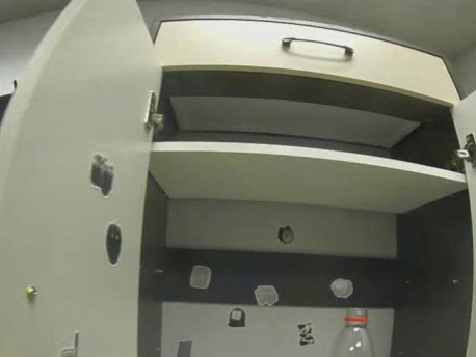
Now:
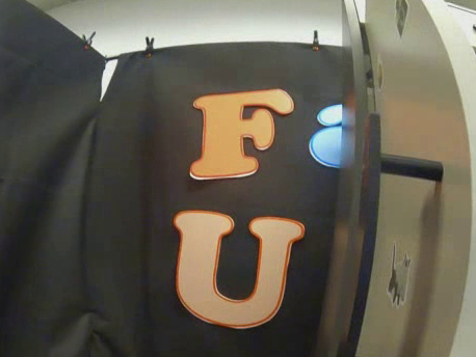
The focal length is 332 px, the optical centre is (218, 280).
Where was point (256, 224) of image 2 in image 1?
hidden
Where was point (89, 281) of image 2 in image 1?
out of view
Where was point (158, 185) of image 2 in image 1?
hidden
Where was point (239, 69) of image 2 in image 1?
hidden
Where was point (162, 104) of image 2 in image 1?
hidden
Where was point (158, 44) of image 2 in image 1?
hidden
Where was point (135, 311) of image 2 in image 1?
hidden
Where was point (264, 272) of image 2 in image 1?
hidden
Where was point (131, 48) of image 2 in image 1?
[1, 91]
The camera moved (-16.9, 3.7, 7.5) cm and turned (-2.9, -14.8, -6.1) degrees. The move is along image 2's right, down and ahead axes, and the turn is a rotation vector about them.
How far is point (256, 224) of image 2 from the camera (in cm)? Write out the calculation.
Match in image 1: hidden, so can't triangulate
Depth: about 72.0 cm
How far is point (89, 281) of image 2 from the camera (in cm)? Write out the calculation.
Match in image 1: out of view, so can't triangulate
Depth: about 77.2 cm
